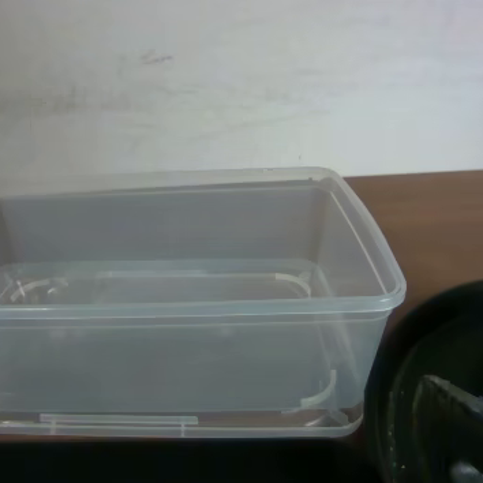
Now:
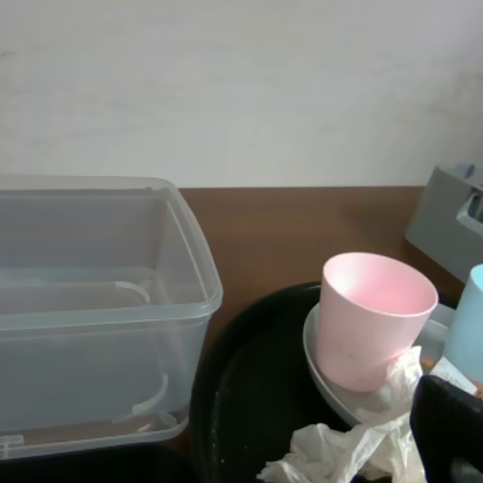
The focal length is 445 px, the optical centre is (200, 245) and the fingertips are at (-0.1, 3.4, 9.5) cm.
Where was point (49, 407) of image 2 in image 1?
[221, 393]
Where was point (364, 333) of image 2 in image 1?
out of view
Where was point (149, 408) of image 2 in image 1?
[318, 403]
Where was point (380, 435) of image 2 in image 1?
out of view
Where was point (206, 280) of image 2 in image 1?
[384, 272]
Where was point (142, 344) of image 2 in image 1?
[306, 337]
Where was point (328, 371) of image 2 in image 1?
out of view
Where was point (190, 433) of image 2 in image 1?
[365, 433]
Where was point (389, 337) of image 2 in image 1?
out of view
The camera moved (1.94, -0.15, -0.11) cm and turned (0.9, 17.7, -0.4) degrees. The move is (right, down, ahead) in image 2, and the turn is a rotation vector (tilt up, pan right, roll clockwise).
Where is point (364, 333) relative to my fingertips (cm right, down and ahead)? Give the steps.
In image 1: out of view, so can't triangulate
Estimated depth ~ 29.5 cm
Right of the camera = (x - centre x) * depth / focal length = (364 - 200) * 29.5 / 445 = 10.9 cm
Down from the camera = (y - centre y) * depth / focal length = (333 - 245) * 29.5 / 445 = 5.8 cm
Offset = (right, down, depth) - fingertips = (10.9, 5.8, 29.5) - (-0.1, 3.4, 9.5) = (11.0, 2.4, 20.0) cm
Between the fingers? no
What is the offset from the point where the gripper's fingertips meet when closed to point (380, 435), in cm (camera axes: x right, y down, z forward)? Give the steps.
In image 1: out of view, so can't triangulate
Estimated depth ~ 23.4 cm
Right of the camera ~ 9.6 cm
Down from the camera ~ 10.1 cm
Offset = (right, down, depth) - fingertips = (9.6, 10.1, 23.4) - (-0.1, 3.4, 9.5) = (9.7, 6.7, 13.9) cm
Between the fingers? no
